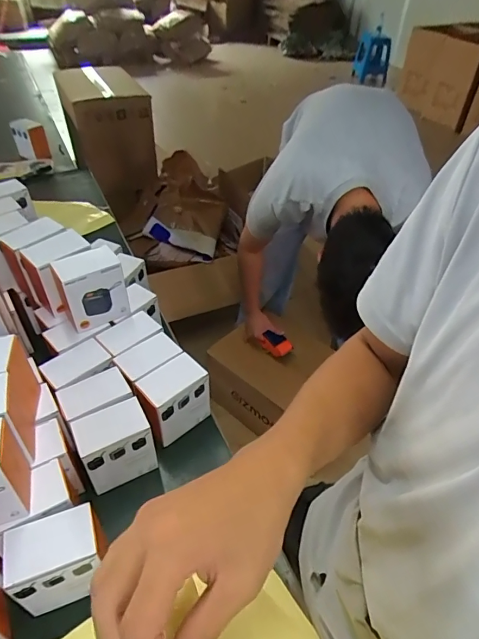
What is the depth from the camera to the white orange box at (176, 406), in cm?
69.1
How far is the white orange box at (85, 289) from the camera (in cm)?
72.3
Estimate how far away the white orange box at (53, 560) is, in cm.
52.3
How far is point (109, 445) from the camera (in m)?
0.603
